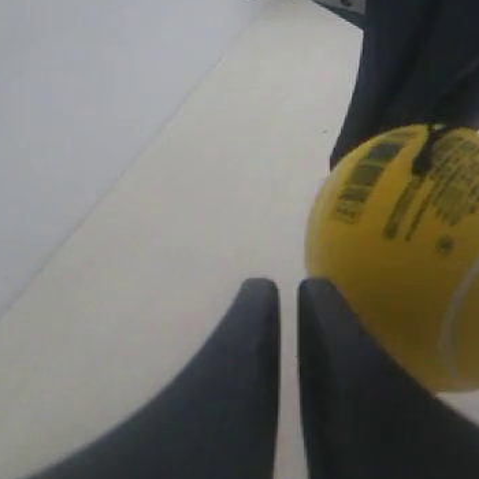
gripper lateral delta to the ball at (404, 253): right: 2 centimetres
